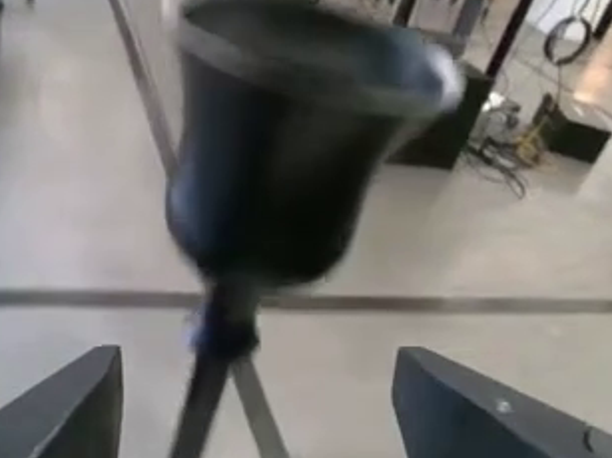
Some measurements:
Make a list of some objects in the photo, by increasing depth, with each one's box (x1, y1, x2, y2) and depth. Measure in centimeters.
black box: [389, 64, 494, 169]; 327.0 cm
black box: [534, 94, 612, 163]; 389.4 cm

